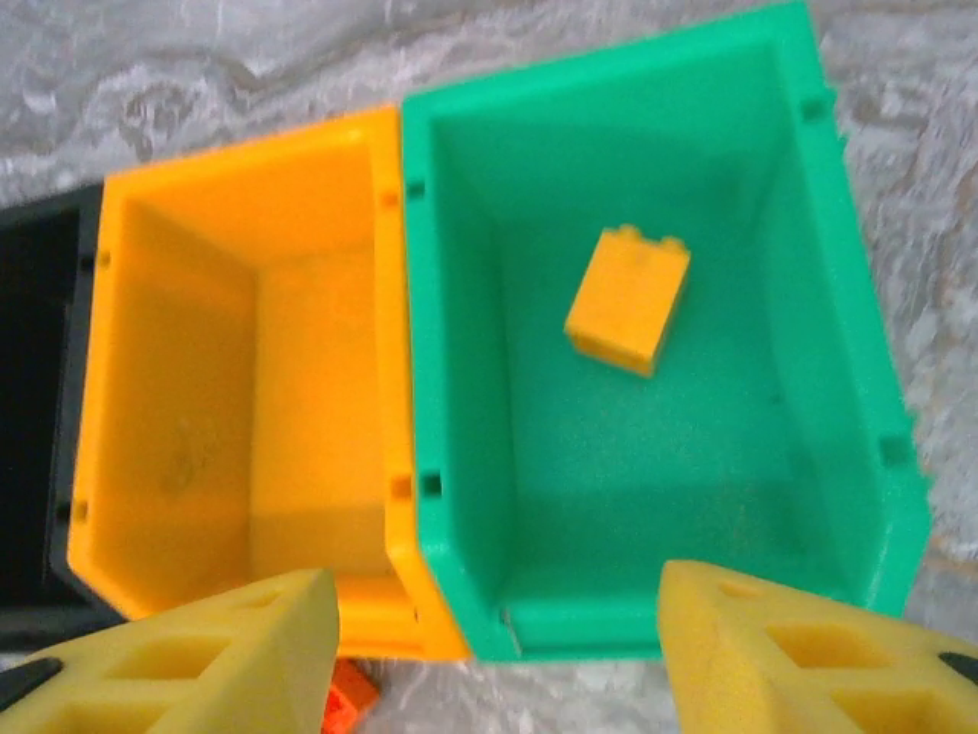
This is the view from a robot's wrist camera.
Q1. Exercise: find the lateral displacement from the fingertips to the black bin at pixel column 38, row 383. Answer in a sentence.
A1. It's 22.8 centimeters left.

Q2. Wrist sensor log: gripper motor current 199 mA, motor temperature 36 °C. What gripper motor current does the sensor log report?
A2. The reported gripper motor current is 199 mA.

Q3. What planar nudge makes the fingers point straight at the green bin at pixel column 825, row 305? Answer in a sentence.
A3. Move the gripper 8.4 centimeters right and 2.2 centimeters up.

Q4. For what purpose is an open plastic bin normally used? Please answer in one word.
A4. Storage

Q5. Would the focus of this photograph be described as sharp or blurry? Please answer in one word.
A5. Blurry

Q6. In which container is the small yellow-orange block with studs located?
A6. The small yellow-orange block is inside the green bin.

